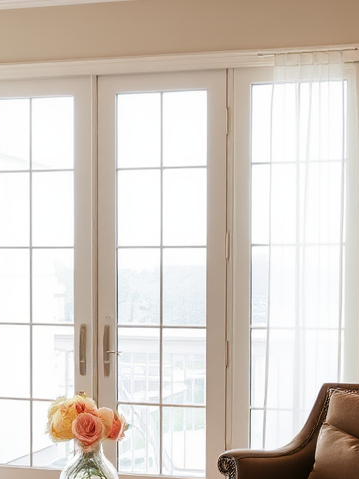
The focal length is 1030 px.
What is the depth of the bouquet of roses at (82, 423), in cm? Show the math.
Opposite edges: (45, 424), (129, 424)
True span ≈ 27.4 cm
Apparent span = 129 − 45 = 84 px
Distance = focal length × true span ÷ apparent span = 1030 × 27.4 ÷ 84 = 336.0 cm
